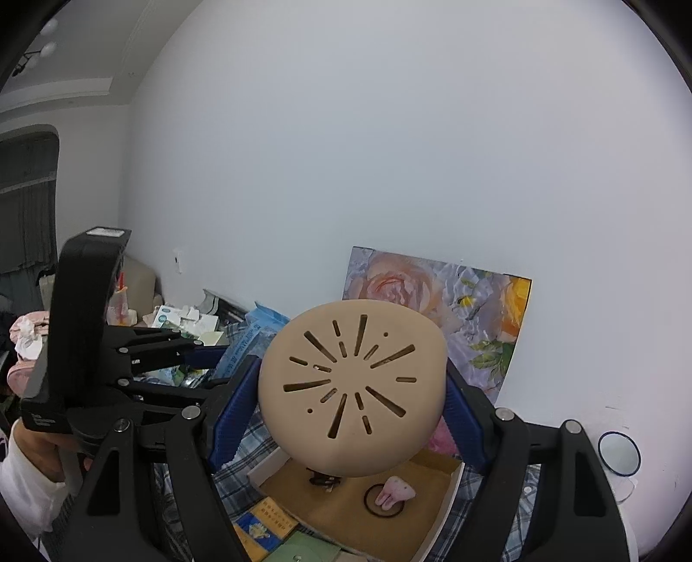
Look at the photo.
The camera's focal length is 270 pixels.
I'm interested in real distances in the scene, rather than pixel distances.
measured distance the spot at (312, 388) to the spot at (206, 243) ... 82 centimetres.
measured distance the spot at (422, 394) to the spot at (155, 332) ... 20 centimetres.
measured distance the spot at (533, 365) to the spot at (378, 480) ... 29 centimetres.
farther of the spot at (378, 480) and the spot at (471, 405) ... The spot at (378, 480).
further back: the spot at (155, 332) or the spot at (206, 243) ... The spot at (206, 243).
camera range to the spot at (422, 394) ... 8 centimetres.
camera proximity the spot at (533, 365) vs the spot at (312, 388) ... The spot at (312, 388).
